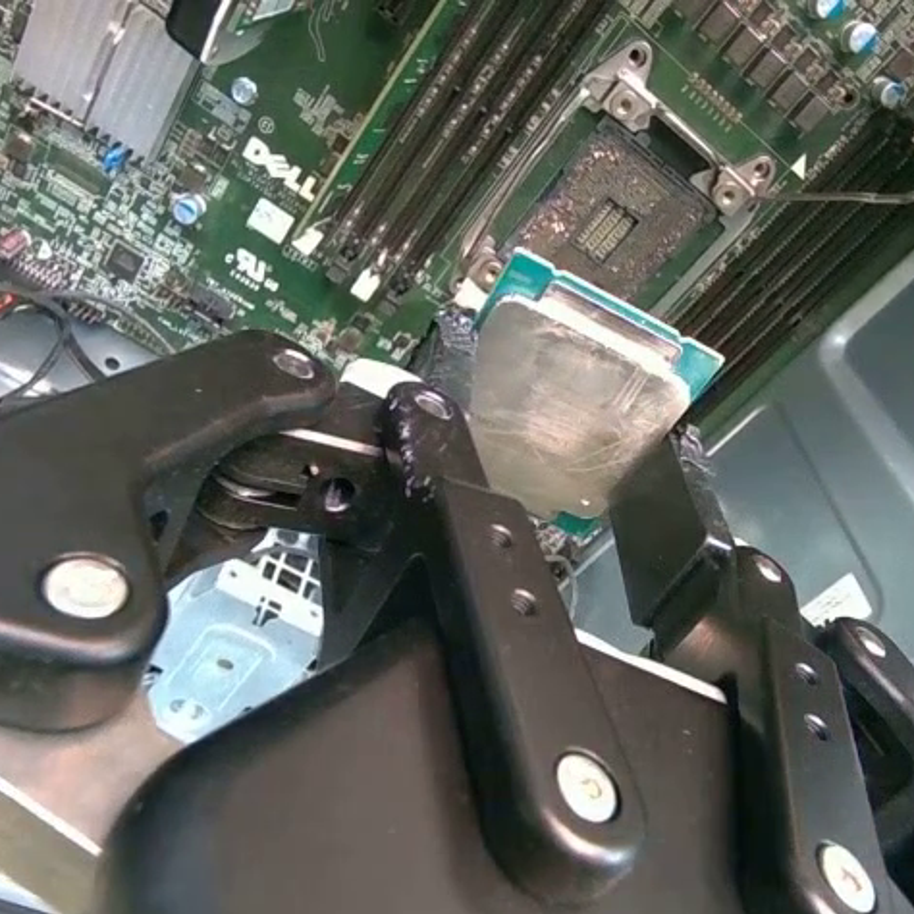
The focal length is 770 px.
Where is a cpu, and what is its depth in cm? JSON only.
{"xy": [569, 394], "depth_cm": 14.4}
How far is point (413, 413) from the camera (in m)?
0.109
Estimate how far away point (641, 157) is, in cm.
24.8
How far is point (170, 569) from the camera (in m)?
0.091
